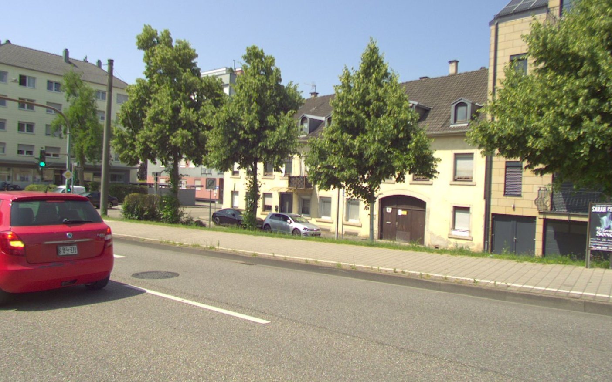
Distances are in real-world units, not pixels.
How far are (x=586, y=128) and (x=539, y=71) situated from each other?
1956 mm

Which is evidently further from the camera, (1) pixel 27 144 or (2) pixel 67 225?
(1) pixel 27 144

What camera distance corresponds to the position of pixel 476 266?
9277 millimetres

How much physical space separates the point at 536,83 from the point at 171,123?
712 inches

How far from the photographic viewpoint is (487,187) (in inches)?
945

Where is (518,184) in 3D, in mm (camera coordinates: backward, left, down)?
(-23131, -10665, -319)

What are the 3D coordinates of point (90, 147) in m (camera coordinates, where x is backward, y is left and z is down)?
(-47.71, 24.70, -4.89)

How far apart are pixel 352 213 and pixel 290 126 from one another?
430 inches

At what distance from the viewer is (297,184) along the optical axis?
3149 centimetres

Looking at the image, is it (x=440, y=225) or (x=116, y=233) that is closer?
(x=116, y=233)

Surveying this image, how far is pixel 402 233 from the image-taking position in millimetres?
27333

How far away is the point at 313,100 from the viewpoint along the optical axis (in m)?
39.8

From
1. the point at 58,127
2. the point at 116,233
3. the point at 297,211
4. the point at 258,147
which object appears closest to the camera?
the point at 116,233

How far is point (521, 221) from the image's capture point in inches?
909

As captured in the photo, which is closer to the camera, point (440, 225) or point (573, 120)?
point (573, 120)

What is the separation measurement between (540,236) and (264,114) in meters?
14.6

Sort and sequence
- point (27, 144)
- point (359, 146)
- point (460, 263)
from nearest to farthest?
point (460, 263), point (359, 146), point (27, 144)

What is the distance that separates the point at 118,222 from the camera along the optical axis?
543cm

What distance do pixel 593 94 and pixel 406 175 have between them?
543cm

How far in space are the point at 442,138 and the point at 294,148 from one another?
996 cm

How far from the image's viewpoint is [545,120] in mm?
11062

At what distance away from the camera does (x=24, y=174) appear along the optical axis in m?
54.1

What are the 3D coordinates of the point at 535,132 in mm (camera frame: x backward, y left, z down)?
(-11519, -5732, -1440)
